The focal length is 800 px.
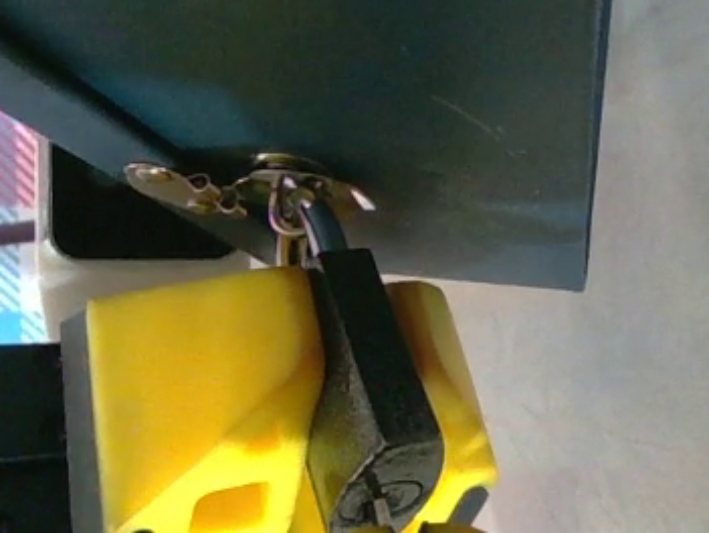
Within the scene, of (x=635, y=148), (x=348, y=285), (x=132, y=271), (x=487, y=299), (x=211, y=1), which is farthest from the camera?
(x=487, y=299)

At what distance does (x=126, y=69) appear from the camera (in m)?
0.087

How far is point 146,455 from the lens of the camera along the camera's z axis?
0.100 m

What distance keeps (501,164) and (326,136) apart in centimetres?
2.3

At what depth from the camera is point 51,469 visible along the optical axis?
0.152 meters

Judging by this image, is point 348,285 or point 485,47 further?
point 348,285

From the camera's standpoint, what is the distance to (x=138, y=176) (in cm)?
11.3

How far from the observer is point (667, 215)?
0.619 ft

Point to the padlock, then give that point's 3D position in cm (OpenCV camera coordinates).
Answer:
[360,382], at (0.1, 1.3, 8.9)

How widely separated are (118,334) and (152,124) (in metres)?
0.029

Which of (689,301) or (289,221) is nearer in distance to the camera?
(289,221)

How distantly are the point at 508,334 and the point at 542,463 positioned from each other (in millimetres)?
51

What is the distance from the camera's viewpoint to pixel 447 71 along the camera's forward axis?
79 mm

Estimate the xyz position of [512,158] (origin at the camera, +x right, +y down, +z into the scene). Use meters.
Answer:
(0.020, -0.014, 0.100)

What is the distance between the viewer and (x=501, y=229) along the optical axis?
13.0 centimetres

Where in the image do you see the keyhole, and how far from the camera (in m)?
(380, 493), 0.095 m

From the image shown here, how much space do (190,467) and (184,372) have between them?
1.2 centimetres

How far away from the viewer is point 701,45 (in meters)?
0.176

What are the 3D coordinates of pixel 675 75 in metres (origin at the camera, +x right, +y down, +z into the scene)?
(0.077, -0.046, 0.185)
